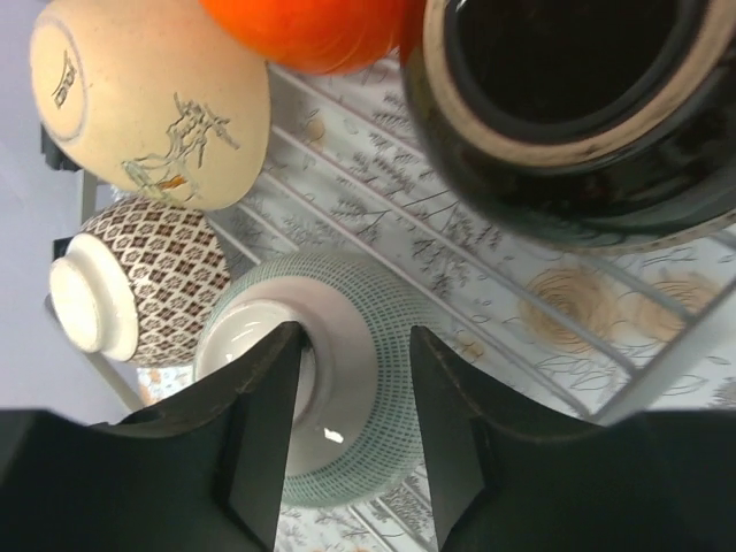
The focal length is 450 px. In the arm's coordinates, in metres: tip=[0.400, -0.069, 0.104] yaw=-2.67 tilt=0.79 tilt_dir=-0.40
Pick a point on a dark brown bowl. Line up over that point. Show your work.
Dark brown bowl: pixel (564, 105)
Where the gripper would land: (354, 334)
Error right in the picture: about 0.060 m
Error up in the picture: about 0.068 m
Picture right, in the arm's axes = (cos(yaw), sin(yaw)) = (cos(-2.67), sin(-2.67)) = (-0.891, -0.454)
Picture up, in the arm's axes = (-sin(yaw), cos(yaw)) = (0.454, -0.891)
Move = error right * picture right + error up * picture up = 0.060 * (-0.891, -0.454) + 0.068 * (0.454, -0.891) = (-0.023, -0.088) m
Goal = tip + move = (0.400, -0.069) + (-0.023, -0.088) = (0.377, -0.157) m
Distance to move = sqrt((-0.023)^2 + (-0.088)^2) = 0.091 m
Lined up to begin with (within 0.02 m)? 0.091 >= 0.02, so no
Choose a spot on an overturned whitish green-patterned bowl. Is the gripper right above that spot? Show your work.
Overturned whitish green-patterned bowl: pixel (358, 391)
Where the gripper would land: (354, 334)
Error right in the picture: about 0.007 m
Error up in the picture: about -0.015 m
Picture right, in the arm's axes = (cos(yaw), sin(yaw)) = (cos(-2.67), sin(-2.67)) = (-0.891, -0.454)
Picture up, in the arm's axes = (-sin(yaw), cos(yaw)) = (0.454, -0.891)
Move = error right * picture right + error up * picture up = 0.007 * (-0.891, -0.454) + (-0.015) * (0.454, -0.891) = (-0.013, 0.010) m
Goal = tip + move = (0.400, -0.069) + (-0.013, 0.010) = (0.387, -0.059) m
Distance to move = sqrt((-0.013)^2 + 0.010^2) = 0.016 m
Lined up (within 0.02 m)? 0.016 < 0.02, so yes
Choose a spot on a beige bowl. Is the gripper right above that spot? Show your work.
Beige bowl: pixel (150, 98)
Where the gripper would land: (354, 334)
Error right in the picture: about -0.096 m
Error up in the picture: about 0.077 m
Picture right, in the arm's axes = (cos(yaw), sin(yaw)) = (cos(-2.67), sin(-2.67)) = (-0.891, -0.454)
Picture up, in the arm's axes = (-sin(yaw), cos(yaw)) = (0.454, -0.891)
Move = error right * picture right + error up * picture up = -0.096 * (-0.891, -0.454) + 0.077 * (0.454, -0.891) = (0.120, -0.025) m
Goal = tip + move = (0.400, -0.069) + (0.120, -0.025) = (0.520, -0.094) m
Distance to move = sqrt(0.120^2 + (-0.025)^2) = 0.123 m
Lined up (within 0.02 m)? 0.123 >= 0.02, so no
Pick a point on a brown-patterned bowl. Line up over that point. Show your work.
Brown-patterned bowl: pixel (138, 276)
Where the gripper would land: (354, 334)
Error right in the picture: about -0.139 m
Error up in the picture: about -0.006 m, after correcting for the viewing angle (in raw pixels, the point is above the landing spot)
Picture right, in the arm's axes = (cos(yaw), sin(yaw)) = (cos(-2.67), sin(-2.67)) = (-0.891, -0.454)
Picture up, in the arm's axes = (-sin(yaw), cos(yaw)) = (0.454, -0.891)
Move = error right * picture right + error up * picture up = -0.139 * (-0.891, -0.454) + (-0.006) * (0.454, -0.891) = (0.121, 0.068) m
Goal = tip + move = (0.400, -0.069) + (0.121, 0.068) = (0.521, -0.001) m
Distance to move = sqrt(0.121^2 + 0.068^2) = 0.139 m
Lined up to begin with (within 0.02 m)? 0.139 >= 0.02, so no
